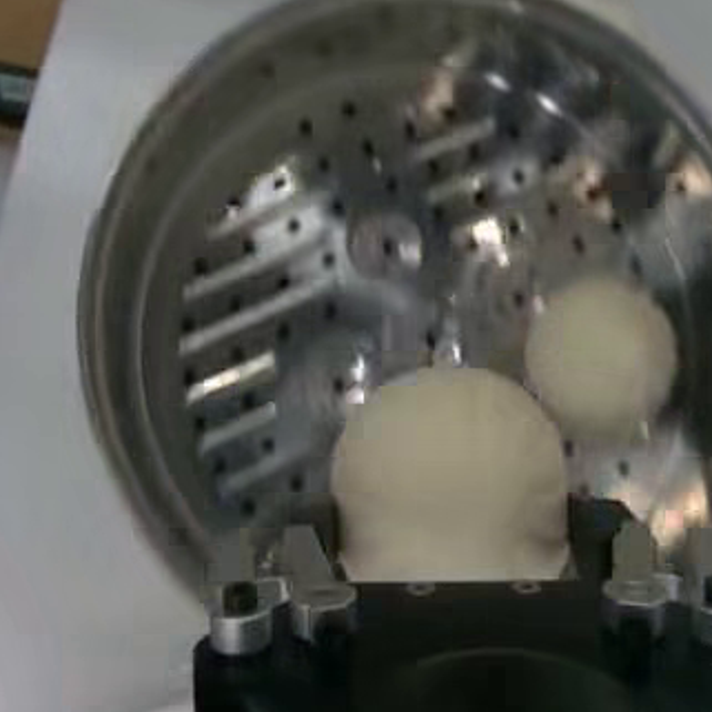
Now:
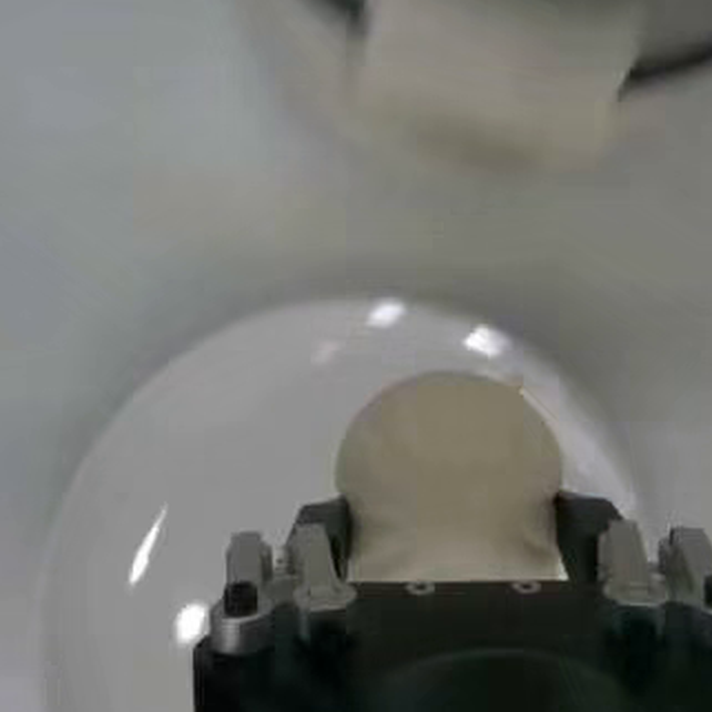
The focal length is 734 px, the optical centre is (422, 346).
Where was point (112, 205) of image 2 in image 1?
[62, 581]
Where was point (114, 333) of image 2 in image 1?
[44, 697]
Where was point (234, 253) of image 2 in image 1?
[158, 635]
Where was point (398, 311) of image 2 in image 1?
hidden
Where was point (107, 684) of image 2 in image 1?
out of view
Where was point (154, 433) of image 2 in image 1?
out of view
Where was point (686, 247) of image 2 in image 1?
hidden
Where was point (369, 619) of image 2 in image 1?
on the gripper
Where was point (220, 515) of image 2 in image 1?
out of view
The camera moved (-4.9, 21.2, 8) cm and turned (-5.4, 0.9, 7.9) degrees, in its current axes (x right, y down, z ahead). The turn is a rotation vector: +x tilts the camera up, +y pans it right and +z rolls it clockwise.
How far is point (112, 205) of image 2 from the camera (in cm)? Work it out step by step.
Same point in image 1: (62, 581)
Lens distortion: small
With the camera's turn undone = (62, 581) rotated by (5.4, -0.9, -7.9) degrees = (88, 555)
Shift in y = 555 − 205 = 350 px
Pixels from centre = 555 − 346 = 209 px
Depth = (focal length × move down − pixels from centre × move ahead) / shift = (734 × 21.2 − 209 × 8) / 350 = (15560.8 − 1672) / 350 = 13888.8 / 350 = 39.7 cm
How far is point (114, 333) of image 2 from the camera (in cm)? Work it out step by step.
Same point in image 1: (44, 697)
Lens distortion: small
With the camera's turn undone = (44, 697) rotated by (5.4, -0.9, -7.9) degrees = (91, 665)
Shift in y = 665 − 333 = 332 px
Pixels from centre = 665 − 346 = 319 px
Depth = (focal length × move down − pixels from centre × move ahead) / shift = (734 × 21.2 − 319 × 8) / 332 = (15560.8 − 2552) / 332 = 13008.8 / 332 = 39.2 cm
